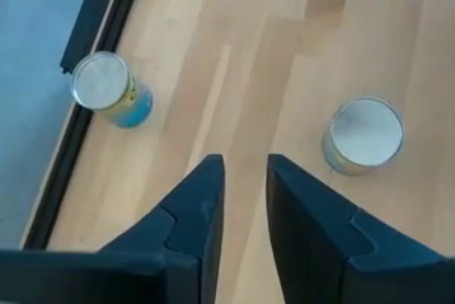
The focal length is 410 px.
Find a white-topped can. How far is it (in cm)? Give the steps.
Location: (361, 143)
Endpoints: (348, 102), (373, 167)
Size in the image = sqrt((373 - 348)^2 + (167 - 102)^2) = 70 px
Physical size ≈ 6.7 cm
Depth = focal length * physical size / size in the image = 410 * 6.7 / 70 = 39.2 cm
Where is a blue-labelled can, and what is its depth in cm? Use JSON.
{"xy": [109, 92], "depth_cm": 45.5}
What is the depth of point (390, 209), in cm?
46.0
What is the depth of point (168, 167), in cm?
51.9
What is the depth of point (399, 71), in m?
0.502
